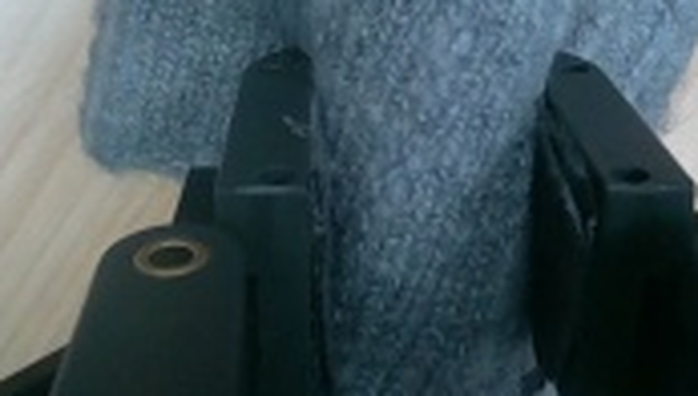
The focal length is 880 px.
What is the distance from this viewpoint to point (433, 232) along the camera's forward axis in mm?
91

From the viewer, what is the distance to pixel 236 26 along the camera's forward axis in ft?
0.348

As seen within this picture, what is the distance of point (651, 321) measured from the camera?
0.081 m

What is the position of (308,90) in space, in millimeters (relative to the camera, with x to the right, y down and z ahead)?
(-4, -12, 94)

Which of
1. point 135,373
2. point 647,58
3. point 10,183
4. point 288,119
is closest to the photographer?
point 135,373

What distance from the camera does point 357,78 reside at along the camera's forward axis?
9.0 cm

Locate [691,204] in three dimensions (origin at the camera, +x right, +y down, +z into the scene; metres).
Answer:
(0.030, 0.000, 0.078)

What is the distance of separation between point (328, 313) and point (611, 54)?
0.050 meters

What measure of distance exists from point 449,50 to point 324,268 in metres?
0.026

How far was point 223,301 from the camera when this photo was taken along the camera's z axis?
7.0cm

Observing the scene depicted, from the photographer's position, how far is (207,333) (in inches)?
2.60

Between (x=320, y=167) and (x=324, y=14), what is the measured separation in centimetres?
1.6

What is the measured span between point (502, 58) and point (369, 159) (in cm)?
1.7

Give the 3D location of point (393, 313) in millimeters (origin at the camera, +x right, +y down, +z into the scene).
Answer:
(5, 12, 92)

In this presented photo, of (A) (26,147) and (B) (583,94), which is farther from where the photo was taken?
(A) (26,147)

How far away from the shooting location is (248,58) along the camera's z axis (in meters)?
0.110

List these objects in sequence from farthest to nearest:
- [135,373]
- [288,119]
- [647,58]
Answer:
[647,58] → [288,119] → [135,373]

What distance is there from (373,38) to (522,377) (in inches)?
1.60

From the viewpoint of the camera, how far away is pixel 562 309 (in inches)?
3.36

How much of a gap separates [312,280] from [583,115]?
0.033m

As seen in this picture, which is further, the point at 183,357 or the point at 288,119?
the point at 288,119

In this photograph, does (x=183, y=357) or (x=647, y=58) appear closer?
(x=183, y=357)

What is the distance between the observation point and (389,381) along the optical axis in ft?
0.304
